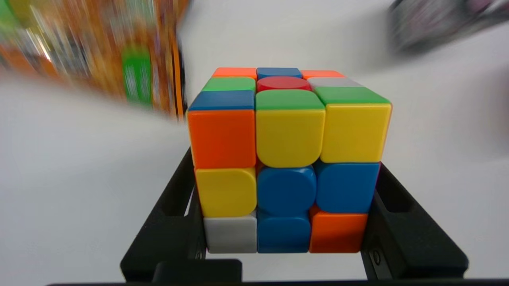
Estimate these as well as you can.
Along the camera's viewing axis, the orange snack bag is 7.1 inches out.
